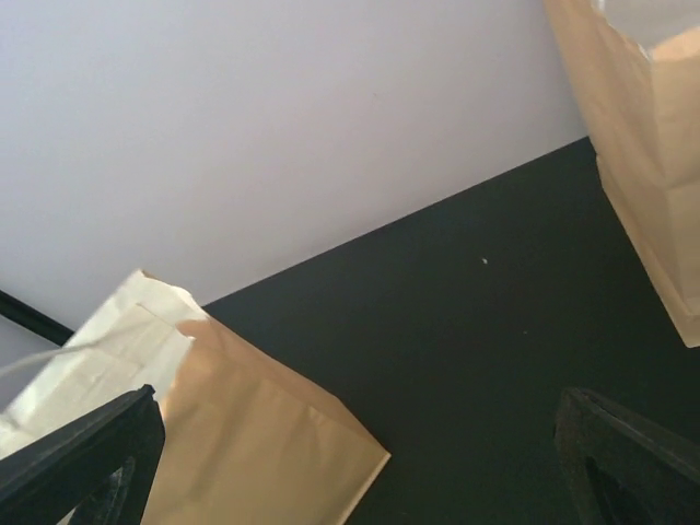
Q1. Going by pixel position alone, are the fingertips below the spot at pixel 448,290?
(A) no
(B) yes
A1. B

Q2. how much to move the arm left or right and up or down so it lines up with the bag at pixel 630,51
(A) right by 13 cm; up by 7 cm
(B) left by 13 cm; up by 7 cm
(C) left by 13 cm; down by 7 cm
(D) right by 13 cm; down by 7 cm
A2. A

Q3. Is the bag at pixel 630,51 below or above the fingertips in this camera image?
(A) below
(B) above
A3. B

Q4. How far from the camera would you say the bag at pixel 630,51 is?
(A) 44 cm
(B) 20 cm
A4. B

